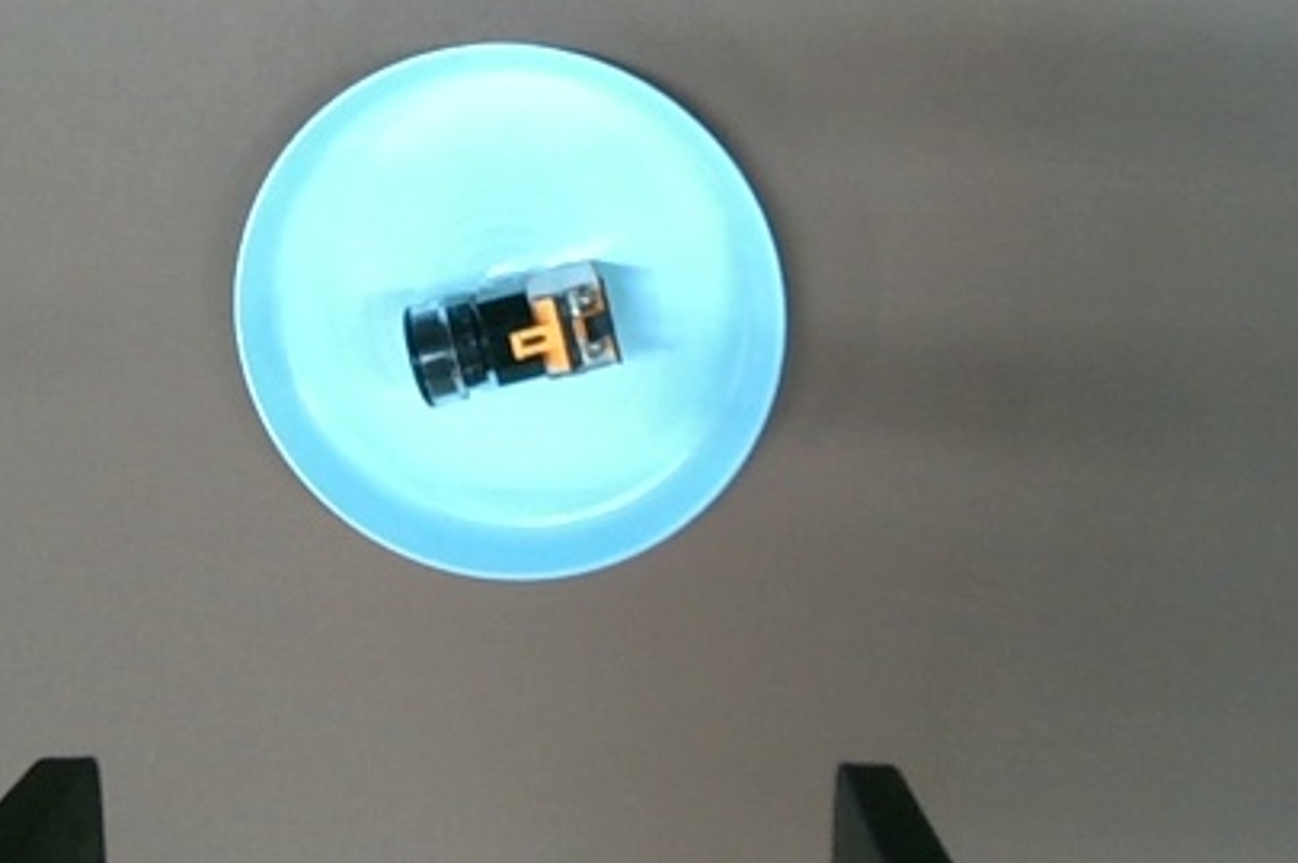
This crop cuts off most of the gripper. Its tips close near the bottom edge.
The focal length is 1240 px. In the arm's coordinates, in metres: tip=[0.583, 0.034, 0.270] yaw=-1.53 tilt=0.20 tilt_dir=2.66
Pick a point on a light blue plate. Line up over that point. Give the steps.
Light blue plate: pixel (468, 164)
Spot straight below the gripper: (591, 362)
Offset right in the image ≈ -0.043 m
Offset up in the image ≈ 0.060 m
Image right, in the arm's axes = (cos(yaw), sin(yaw)) = (cos(-1.53), sin(-1.53)) = (0.041, -0.999)
Image up, in the arm's axes = (-sin(yaw), cos(yaw)) = (0.999, 0.041)
Move = offset right × image right + offset up × image up = -0.043 × (0.041, -0.999) + 0.060 × (0.999, 0.041) = (0.058, 0.045) m
New position = tip + move = (0.583, 0.034) + (0.058, 0.045) = (0.641, 0.079) m
Length of the move = √(0.058² + 0.045²) = 0.073 m
Lined up before moving (within 0.02 m)? 0.073 ≥ 0.02, so no
